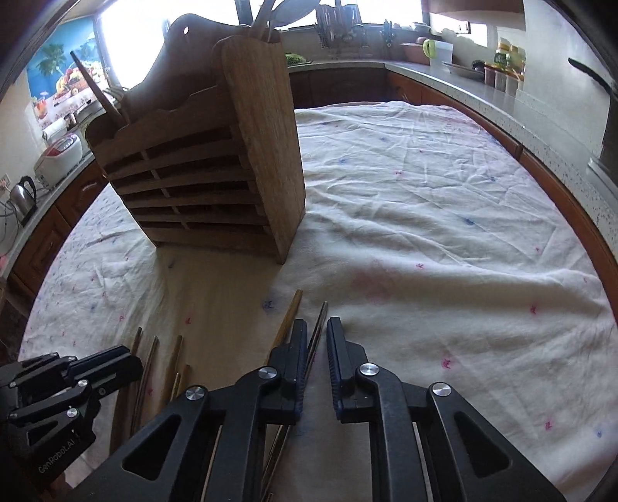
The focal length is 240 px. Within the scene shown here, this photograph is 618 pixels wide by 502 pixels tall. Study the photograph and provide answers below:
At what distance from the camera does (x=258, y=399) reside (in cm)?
6.6

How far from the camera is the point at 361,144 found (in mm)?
255

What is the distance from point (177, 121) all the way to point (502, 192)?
279 mm

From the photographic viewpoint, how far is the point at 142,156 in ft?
0.35

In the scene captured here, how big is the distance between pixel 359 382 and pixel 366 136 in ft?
0.94

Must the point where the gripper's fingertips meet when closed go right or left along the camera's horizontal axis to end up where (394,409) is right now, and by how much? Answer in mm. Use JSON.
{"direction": "right", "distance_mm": 23}

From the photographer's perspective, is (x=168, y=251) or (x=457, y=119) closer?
(x=168, y=251)

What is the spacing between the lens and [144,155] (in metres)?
0.10

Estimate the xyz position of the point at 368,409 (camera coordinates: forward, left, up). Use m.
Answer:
(0.067, -0.018, -0.048)

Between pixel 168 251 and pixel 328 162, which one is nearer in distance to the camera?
pixel 168 251

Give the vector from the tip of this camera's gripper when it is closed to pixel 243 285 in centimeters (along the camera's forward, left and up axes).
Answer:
(2.2, 4.7, 2.3)

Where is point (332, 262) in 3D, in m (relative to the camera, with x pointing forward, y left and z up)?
(0.153, -0.012, 0.001)

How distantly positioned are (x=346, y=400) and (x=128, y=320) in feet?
0.57

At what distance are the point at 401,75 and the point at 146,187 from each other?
935mm

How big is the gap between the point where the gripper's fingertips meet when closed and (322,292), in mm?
24

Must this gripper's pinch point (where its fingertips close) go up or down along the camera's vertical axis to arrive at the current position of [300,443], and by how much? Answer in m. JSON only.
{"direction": "down", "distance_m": 0.048}

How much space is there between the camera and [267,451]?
0.09 m

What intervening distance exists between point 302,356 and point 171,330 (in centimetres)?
9.9

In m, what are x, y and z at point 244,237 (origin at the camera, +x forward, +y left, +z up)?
(0.147, 0.044, 0.018)

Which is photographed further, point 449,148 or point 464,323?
point 449,148

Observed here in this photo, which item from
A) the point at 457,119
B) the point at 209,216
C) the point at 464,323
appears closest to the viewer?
the point at 464,323

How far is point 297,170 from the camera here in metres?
0.15

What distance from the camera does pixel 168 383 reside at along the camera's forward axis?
0.362 ft

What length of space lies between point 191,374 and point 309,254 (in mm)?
109

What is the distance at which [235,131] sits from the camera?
3.46 inches

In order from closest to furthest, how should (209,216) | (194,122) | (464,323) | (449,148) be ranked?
(194,122) → (464,323) → (209,216) → (449,148)

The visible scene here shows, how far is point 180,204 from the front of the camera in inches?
5.27
